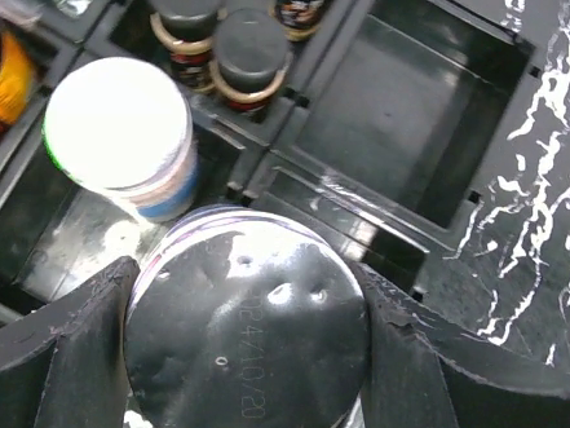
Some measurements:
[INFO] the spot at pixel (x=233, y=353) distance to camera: 11.1 cm.
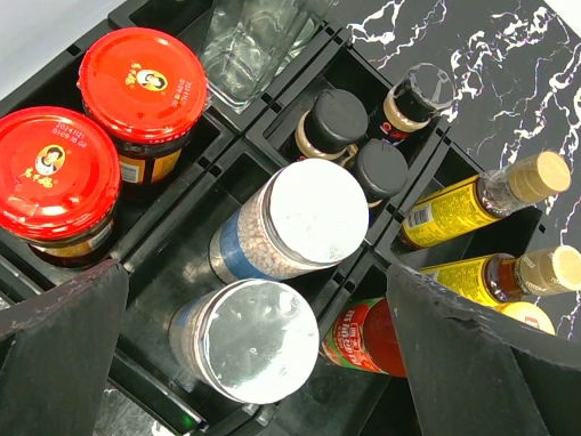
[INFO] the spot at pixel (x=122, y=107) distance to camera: 22.2 cm.
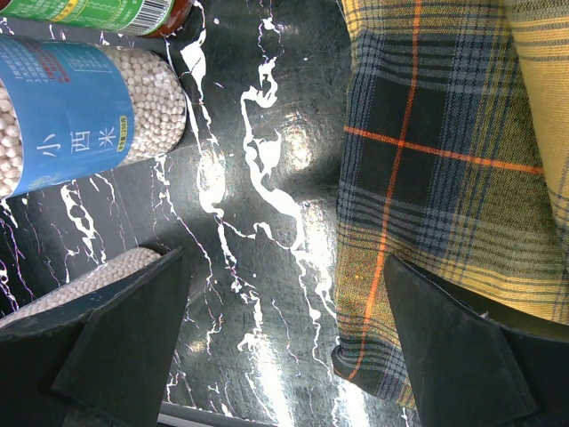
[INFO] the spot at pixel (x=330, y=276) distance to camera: 19.4 cm.
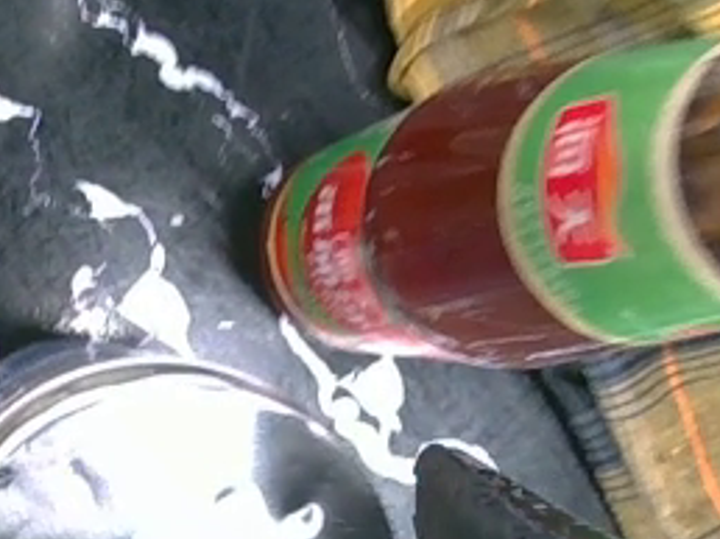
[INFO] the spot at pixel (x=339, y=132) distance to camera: 28.8 cm.
